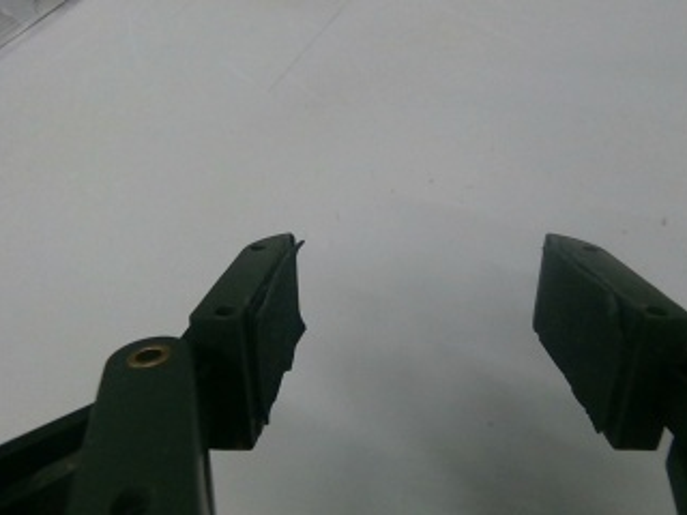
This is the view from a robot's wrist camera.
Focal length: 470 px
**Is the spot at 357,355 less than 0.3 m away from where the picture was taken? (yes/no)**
Yes.

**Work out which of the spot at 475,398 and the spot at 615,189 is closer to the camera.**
The spot at 475,398.

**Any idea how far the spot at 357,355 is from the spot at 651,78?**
0.153 m.

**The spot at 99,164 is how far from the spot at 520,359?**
0.202 m.

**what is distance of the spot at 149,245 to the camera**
0.182 m.

